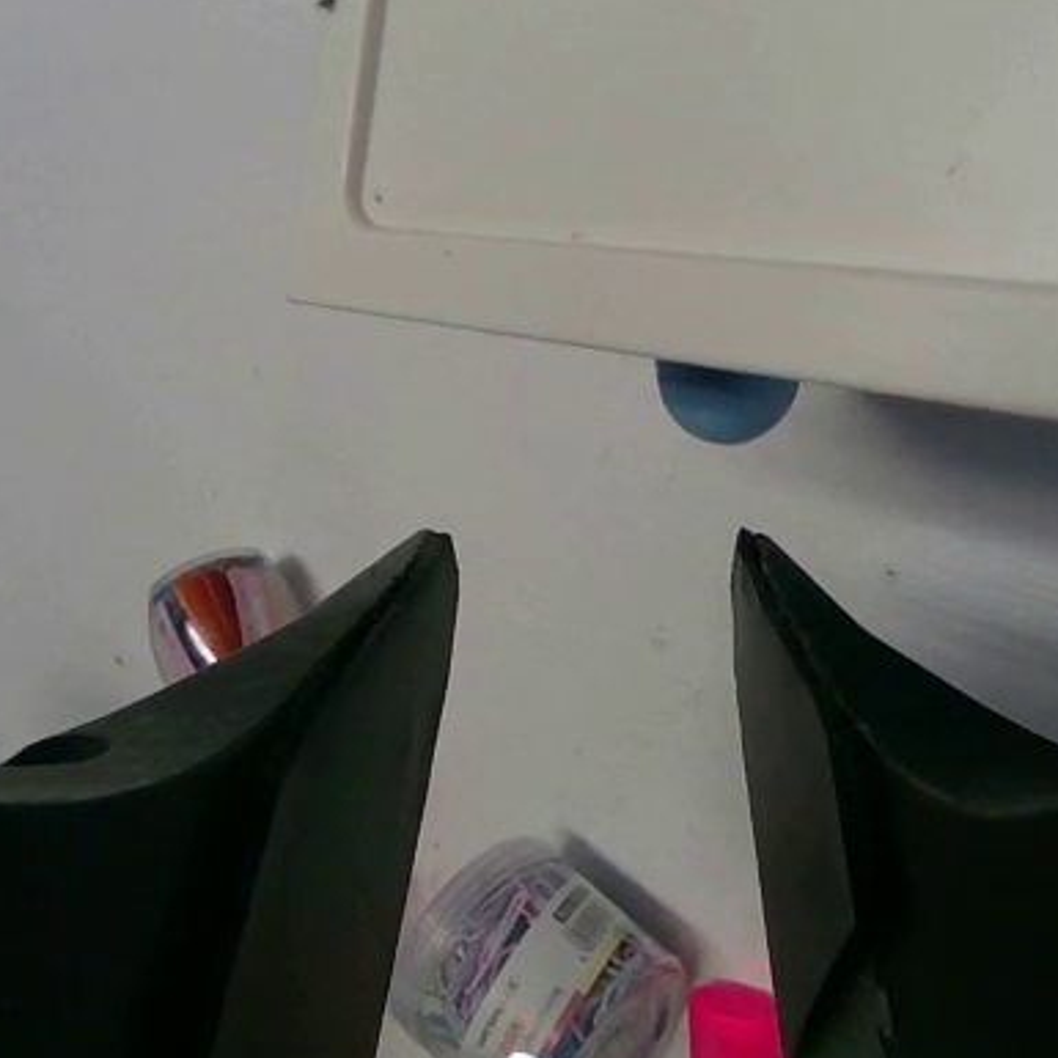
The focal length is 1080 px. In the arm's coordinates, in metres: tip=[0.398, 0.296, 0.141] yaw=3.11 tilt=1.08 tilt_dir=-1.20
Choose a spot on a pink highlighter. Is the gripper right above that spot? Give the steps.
Pink highlighter: at (732, 1018)
Going straight down, the gripper lands at: (935, 542)
Error right in the picture ≈ -0.050 m
Error up in the picture ≈ -0.119 m
Picture right, in the arm's axes = (cos(yaw), sin(yaw)) = (cos(3.11), sin(3.11)) = (-1.000, 0.032)
Picture up, in the arm's axes = (-sin(yaw), cos(yaw)) = (-0.032, -1.000)
Move = error right × picture right + error up × picture up = -0.050 × (-1.000, 0.032) + (-0.119) × (-0.032, -1.000) = (0.054, 0.117) m
Goal = tip + move = (0.398, 0.296) + (0.054, 0.117) = (0.452, 0.413) m
Distance to move = √(0.054² + 0.117²) = 0.129 m
Lined up (within 0.02 m)? 0.129 ≥ 0.02, so no
